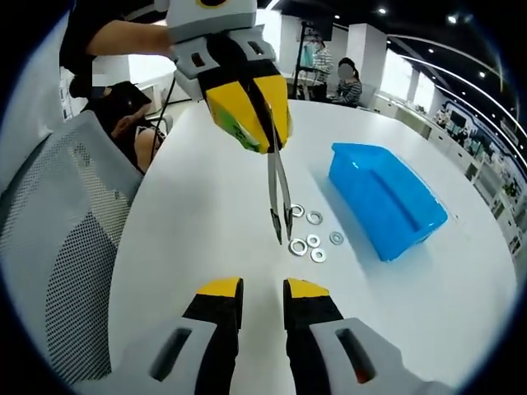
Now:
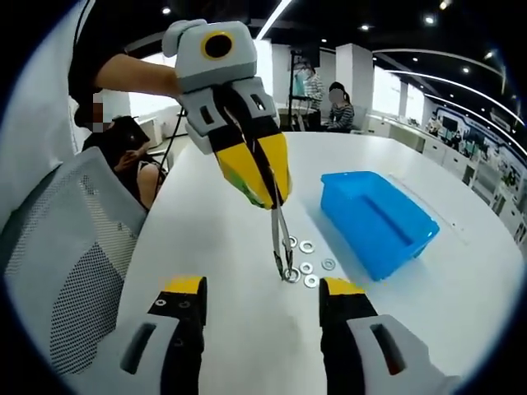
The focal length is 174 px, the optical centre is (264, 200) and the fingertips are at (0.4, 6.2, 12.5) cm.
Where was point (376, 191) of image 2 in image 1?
[387, 168]
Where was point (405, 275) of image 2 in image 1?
[411, 259]
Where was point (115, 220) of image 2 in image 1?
[112, 188]
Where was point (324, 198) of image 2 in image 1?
[332, 168]
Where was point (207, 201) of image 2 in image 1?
[203, 161]
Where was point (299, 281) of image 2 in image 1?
[305, 255]
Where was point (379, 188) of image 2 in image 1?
[390, 165]
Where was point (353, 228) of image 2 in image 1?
[364, 202]
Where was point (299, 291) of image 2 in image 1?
[305, 266]
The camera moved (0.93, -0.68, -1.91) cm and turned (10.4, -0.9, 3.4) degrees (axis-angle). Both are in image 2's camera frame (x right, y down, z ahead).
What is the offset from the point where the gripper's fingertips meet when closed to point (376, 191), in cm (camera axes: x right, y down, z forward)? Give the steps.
In image 1: (387, 168)
Lens distortion: too large to triangulate
Estimated depth ≈ 26.1 cm
Right of the camera ≈ 19.8 cm
Down from the camera ≈ -1.7 cm
From the fingertips = (right, down, depth) - fingertips = (19.8, -1.7, 26.1) - (0.4, 6.2, 12.5) = (19.4, -7.9, 13.6) cm
Would the fingertips close on that exact spot? no
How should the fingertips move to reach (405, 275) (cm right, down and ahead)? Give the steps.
In image 1: (411, 259)
Lens distortion: too large to triangulate
Estimated depth ≈ 14.9 cm
Right of the camera ≈ 17.7 cm
Down from the camera ≈ 9.3 cm
From the fingertips = (right, down, depth) - fingertips = (17.7, 9.3, 14.9) - (0.4, 6.2, 12.5) = (17.3, 3.1, 2.4) cm
Would the fingertips close on that exact spot? no
